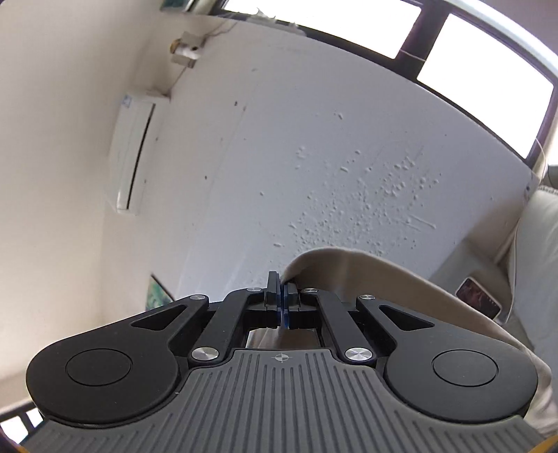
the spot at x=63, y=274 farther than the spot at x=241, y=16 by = 54.7cm.
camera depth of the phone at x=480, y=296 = 59.2cm.
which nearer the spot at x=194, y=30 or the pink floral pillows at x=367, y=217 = Pink floral pillows not found.
